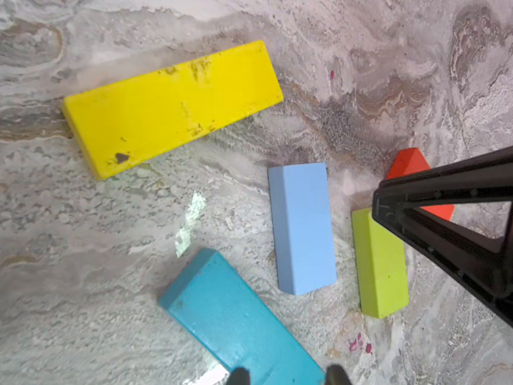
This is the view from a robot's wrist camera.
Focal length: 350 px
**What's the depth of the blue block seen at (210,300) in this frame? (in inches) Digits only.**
5.8

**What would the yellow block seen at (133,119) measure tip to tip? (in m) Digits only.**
0.089

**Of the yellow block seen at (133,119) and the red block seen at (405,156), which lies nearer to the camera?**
yellow block

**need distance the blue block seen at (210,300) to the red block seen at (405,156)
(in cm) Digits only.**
15.8

